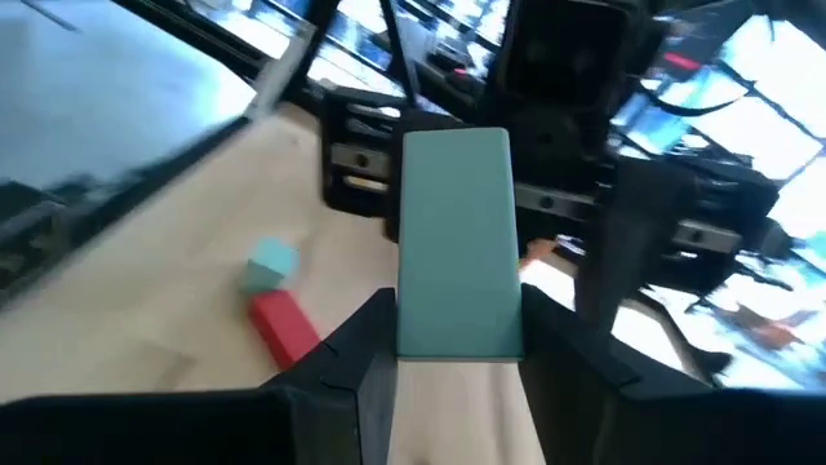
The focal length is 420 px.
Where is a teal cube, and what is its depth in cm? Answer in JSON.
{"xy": [274, 260], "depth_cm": 29.7}
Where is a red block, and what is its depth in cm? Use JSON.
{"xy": [285, 328], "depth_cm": 27.9}
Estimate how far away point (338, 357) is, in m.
0.069
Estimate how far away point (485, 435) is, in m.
0.320
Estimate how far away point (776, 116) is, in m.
2.907
